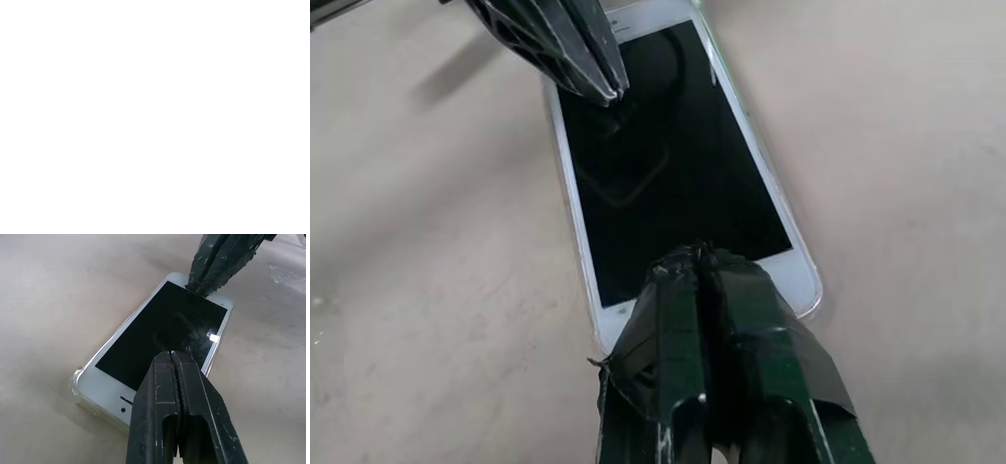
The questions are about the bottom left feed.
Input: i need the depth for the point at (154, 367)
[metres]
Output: 0.082 m
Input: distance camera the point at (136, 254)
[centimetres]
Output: 17.8 cm
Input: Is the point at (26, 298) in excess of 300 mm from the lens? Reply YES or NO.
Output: NO
